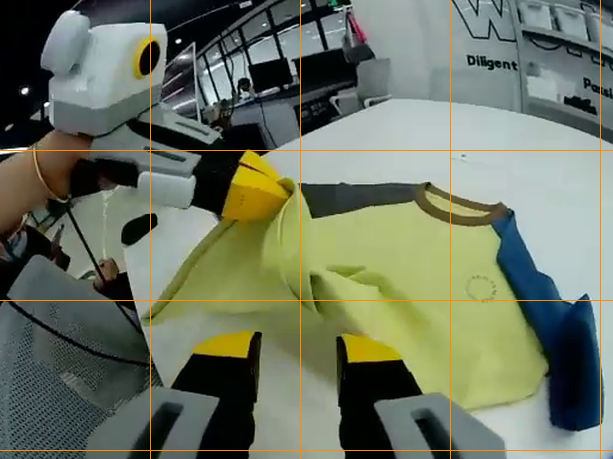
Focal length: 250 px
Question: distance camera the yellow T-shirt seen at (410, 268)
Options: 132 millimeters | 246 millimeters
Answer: 246 millimeters

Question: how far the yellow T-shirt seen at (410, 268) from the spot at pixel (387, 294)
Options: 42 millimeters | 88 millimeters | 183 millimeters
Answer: 42 millimeters

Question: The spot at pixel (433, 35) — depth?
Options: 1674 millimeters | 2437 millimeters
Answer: 1674 millimeters

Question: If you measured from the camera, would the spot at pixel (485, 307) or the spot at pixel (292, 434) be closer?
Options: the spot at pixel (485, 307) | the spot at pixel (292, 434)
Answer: the spot at pixel (292, 434)

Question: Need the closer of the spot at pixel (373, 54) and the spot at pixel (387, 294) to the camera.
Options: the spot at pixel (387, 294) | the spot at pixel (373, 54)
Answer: the spot at pixel (387, 294)

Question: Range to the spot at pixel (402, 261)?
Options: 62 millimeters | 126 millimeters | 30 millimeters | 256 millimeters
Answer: 256 millimeters

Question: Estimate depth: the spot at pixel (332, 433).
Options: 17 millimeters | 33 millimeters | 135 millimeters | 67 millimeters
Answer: 135 millimeters

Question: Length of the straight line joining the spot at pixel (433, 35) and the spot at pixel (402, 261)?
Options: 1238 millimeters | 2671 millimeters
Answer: 2671 millimeters

